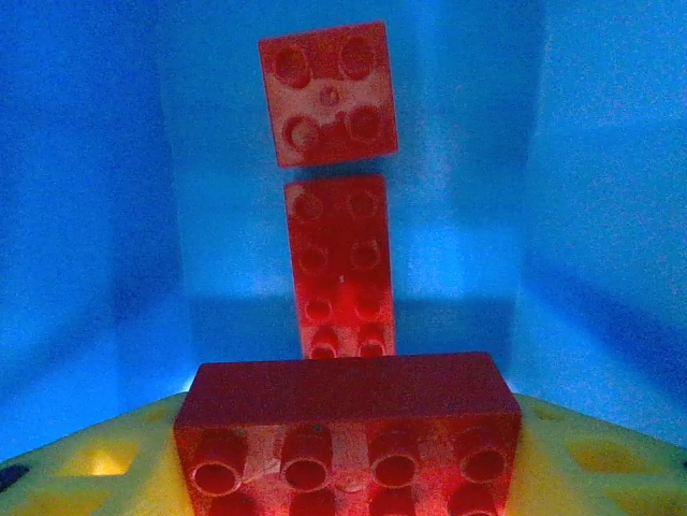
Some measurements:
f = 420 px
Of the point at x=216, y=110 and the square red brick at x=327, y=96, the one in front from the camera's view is the square red brick at x=327, y=96.
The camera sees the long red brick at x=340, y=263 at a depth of 5.2 inches.
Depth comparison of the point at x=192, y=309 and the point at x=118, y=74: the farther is the point at x=192, y=309.
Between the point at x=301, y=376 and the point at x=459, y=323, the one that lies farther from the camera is the point at x=459, y=323.
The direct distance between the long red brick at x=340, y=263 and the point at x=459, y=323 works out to 2.2 inches.
